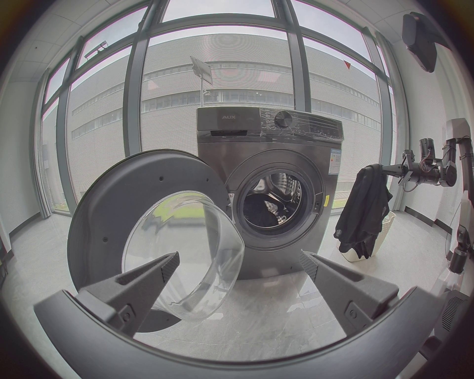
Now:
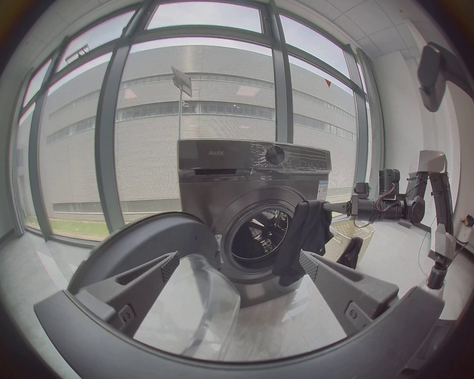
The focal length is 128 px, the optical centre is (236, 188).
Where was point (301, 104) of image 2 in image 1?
[320, 88]
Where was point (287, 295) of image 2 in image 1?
[298, 272]
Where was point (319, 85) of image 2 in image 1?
[339, 68]
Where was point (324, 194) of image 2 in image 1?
[337, 164]
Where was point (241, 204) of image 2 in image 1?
[252, 164]
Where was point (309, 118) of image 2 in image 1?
[329, 101]
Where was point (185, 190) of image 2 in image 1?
[203, 150]
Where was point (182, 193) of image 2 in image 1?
[200, 152]
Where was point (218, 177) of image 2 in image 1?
[231, 138]
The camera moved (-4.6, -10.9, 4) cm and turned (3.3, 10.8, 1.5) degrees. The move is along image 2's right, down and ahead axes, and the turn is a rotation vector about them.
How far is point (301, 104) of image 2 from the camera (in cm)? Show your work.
In image 1: (320, 88)
Lens distortion: too large to triangulate
Depth by eye: about 103.7 cm
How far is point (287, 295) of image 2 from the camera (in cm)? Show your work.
In image 1: (298, 272)
Lens distortion: too large to triangulate
Depth by eye: about 61.0 cm
